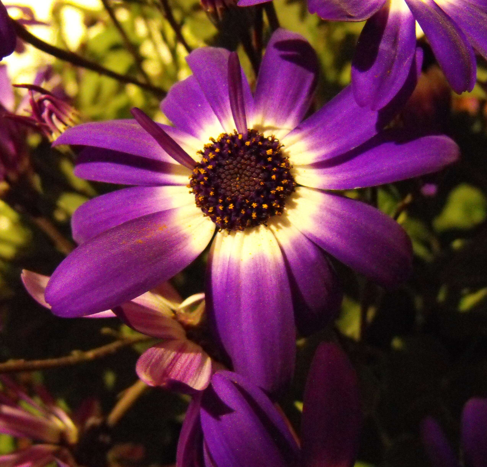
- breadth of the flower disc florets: 1.3 cm
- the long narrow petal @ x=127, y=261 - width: 0.8 cm
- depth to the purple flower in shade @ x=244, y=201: 10.9 cm
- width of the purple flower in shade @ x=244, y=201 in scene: 5.2 cm
